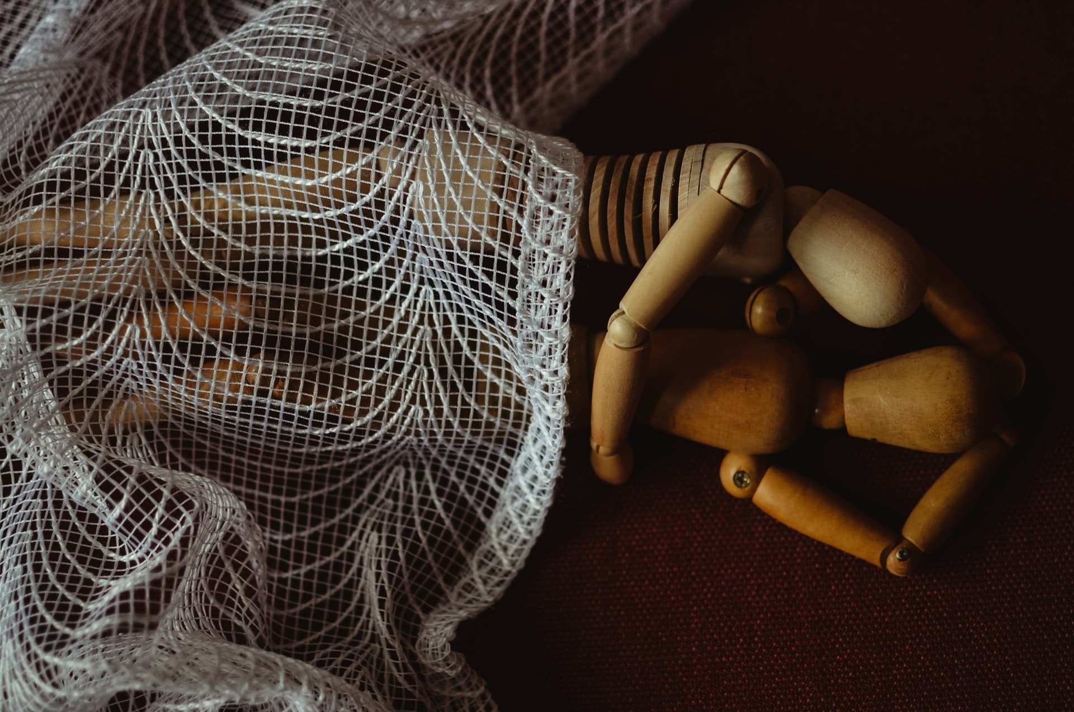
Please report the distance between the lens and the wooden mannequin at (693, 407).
32.3 cm.
